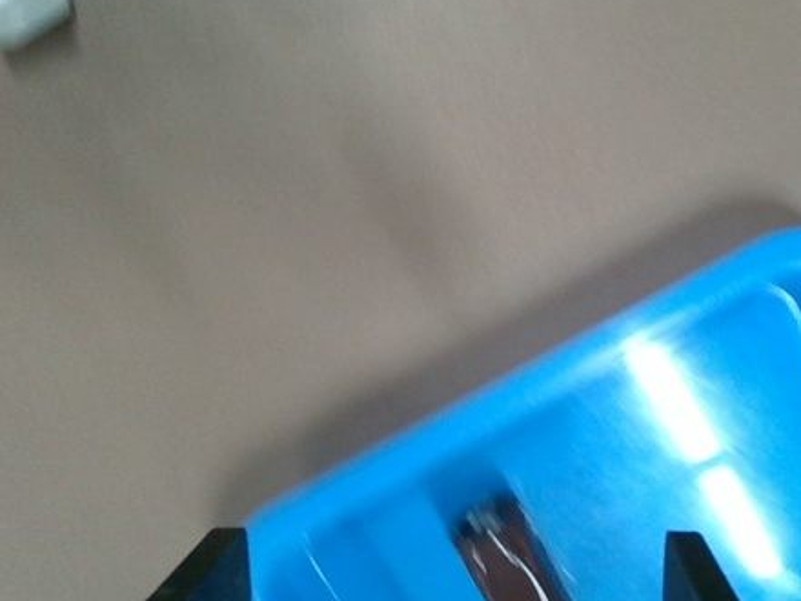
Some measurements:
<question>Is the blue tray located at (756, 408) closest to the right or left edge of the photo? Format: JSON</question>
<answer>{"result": "right"}</answer>
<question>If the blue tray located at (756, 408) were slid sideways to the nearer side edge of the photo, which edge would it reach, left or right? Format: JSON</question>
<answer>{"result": "right"}</answer>
